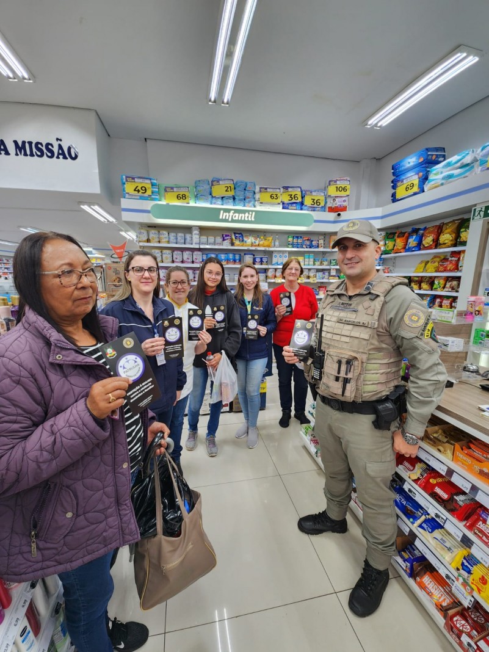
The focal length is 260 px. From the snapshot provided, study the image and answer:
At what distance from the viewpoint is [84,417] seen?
73cm

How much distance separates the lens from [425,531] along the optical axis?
140cm

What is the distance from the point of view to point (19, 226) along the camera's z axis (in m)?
7.93

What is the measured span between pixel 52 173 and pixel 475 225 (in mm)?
6196

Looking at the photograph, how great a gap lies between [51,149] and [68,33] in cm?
187

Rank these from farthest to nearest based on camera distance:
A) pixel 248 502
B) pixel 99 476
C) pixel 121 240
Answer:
pixel 121 240 > pixel 248 502 > pixel 99 476

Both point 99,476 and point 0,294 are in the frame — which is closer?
point 99,476

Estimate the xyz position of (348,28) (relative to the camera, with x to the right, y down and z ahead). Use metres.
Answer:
(1.07, -3.06, 2.67)

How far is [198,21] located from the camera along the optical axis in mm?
2619

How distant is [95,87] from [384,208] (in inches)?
190

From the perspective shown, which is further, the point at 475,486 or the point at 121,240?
the point at 121,240

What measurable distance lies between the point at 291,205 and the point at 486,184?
2634 millimetres

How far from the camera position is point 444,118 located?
4.18 m

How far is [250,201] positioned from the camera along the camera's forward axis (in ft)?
14.6

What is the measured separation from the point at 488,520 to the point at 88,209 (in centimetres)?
662

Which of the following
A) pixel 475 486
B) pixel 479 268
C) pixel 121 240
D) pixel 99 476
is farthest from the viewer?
pixel 121 240

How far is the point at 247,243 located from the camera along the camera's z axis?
468 centimetres

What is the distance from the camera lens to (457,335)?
164cm

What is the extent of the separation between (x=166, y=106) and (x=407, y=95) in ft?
11.3

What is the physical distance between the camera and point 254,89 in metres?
3.49

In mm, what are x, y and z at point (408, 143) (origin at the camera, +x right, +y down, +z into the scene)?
(3105, -3470, 4914)

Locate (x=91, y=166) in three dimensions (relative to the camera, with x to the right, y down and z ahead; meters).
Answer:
(-2.50, -2.62, 4.24)
